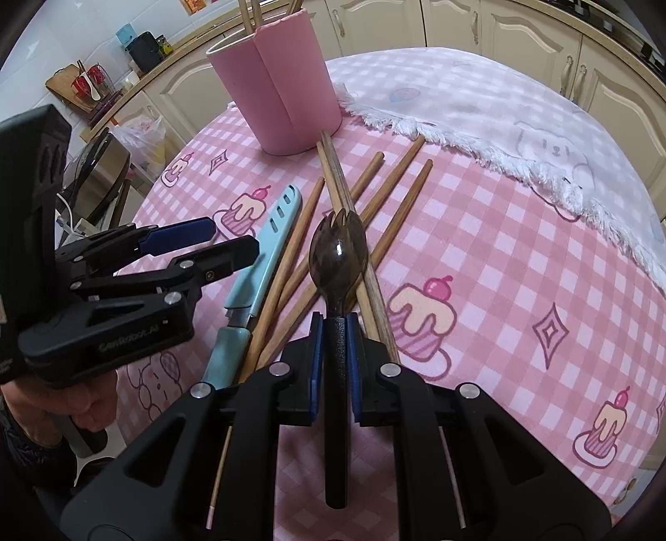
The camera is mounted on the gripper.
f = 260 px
> Could you estimate how much farther the light blue sheathed knife located at (266, 246) is from the camera than the dark glossy spork located at (338, 254), in inches? Answer in a sentence.
The light blue sheathed knife located at (266, 246) is farther by 1.1 inches.
> Please tell me the depth of point (262, 110) as seen from the camera. (Unit: inches) Answer in a sentence.
The depth is 6.3 inches.
> For the log: distance between the light blue sheathed knife located at (266, 246) and point (334, 72), in inches? Answer in a sentence.
That's roughly 9.5 inches.
> What's the distance from my viewpoint to point (473, 112), in inches? Answer in a sentence.
I'd estimate 6.7 inches.
